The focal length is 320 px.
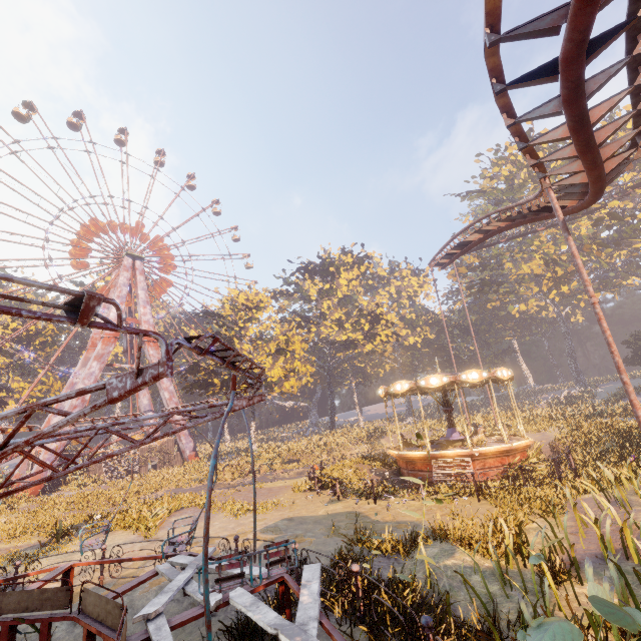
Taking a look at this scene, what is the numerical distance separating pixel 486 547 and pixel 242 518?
381 inches

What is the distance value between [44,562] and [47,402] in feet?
43.2

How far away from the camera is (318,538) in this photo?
33.6 feet

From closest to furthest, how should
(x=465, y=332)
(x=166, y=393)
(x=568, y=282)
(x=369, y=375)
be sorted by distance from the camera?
(x=166, y=393) < (x=568, y=282) < (x=465, y=332) < (x=369, y=375)

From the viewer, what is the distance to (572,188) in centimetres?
972

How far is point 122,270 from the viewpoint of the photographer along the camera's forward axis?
133 ft

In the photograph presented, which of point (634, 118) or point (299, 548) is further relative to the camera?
point (299, 548)

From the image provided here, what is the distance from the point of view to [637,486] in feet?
29.4

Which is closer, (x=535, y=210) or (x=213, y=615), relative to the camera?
(x=213, y=615)

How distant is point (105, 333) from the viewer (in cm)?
3612

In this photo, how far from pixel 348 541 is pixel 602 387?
190ft

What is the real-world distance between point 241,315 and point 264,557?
32.7m

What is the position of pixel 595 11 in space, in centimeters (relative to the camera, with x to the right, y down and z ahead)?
(392, -441, 457)

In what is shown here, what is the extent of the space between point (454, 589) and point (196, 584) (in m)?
5.33

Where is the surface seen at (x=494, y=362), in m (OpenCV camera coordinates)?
(29.14, 6.97, 53.75)

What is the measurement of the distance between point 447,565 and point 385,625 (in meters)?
3.16

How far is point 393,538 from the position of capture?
29.5 ft

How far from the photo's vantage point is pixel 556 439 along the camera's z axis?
1988 cm

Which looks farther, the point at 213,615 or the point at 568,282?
the point at 568,282

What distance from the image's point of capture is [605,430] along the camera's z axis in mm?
18297

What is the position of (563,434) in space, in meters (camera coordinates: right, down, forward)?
(15.09, 7.06, 19.91)

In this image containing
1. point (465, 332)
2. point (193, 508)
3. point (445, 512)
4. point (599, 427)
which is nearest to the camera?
point (445, 512)

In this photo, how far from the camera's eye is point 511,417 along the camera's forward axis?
29.4 m
